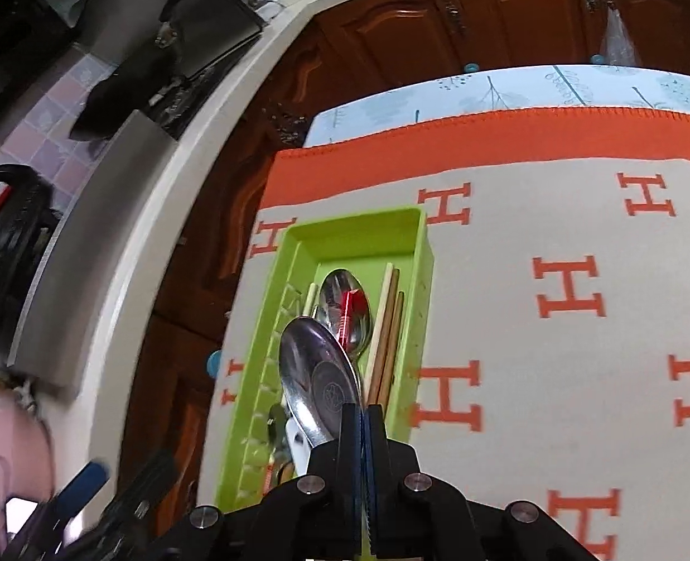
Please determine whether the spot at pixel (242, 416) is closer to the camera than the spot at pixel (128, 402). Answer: yes
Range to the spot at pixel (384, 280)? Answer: The depth of the spot at pixel (384, 280) is 10.0 in.
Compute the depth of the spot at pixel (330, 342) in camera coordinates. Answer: The z-distance from the camera to the spot at pixel (330, 342) is 5.5 in.
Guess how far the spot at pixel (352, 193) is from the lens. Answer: The photo places the spot at pixel (352, 193) at a depth of 12.9 in.
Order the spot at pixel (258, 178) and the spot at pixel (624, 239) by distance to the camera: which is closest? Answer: Between the spot at pixel (624, 239) and the spot at pixel (258, 178), the nearer to the camera turns out to be the spot at pixel (624, 239).
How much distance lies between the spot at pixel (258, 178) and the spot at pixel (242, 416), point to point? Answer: Going straight from the spot at pixel (258, 178) to the spot at pixel (242, 416) covers 15.8 in.
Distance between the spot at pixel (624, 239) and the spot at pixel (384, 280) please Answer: Between the spot at pixel (624, 239) and the spot at pixel (384, 280), the distance is 7.3 in.
